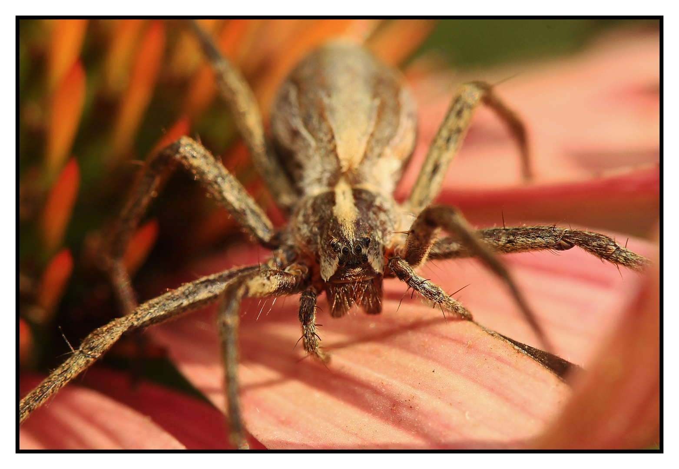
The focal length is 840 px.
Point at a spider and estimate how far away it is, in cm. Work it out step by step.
Pixel: (329, 211)
Edges: (20, 406), (528, 159)
Span in the image = sqrt((528 - 20)**2 + (406 - 159)**2) = 565 px
Real span ~ 2.5 cm
Depth = focal length * real span / span in the image = 840 * 2.5 / 565 = 3.7 cm
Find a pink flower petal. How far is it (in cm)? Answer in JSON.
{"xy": [90, 424], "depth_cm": 3.4}
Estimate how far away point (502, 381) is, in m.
0.031
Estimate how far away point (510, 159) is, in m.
0.046
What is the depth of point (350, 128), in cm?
4.2
